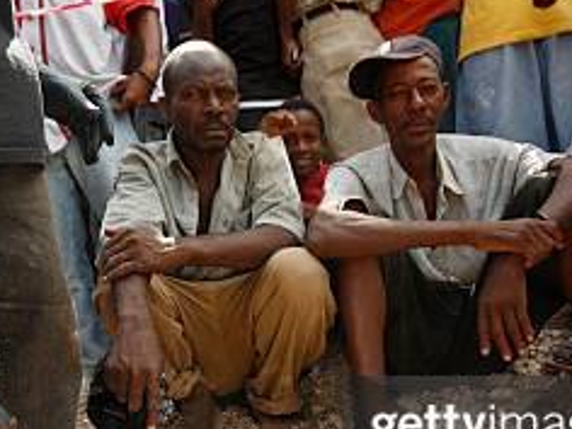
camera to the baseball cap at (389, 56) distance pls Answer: 1.78 meters
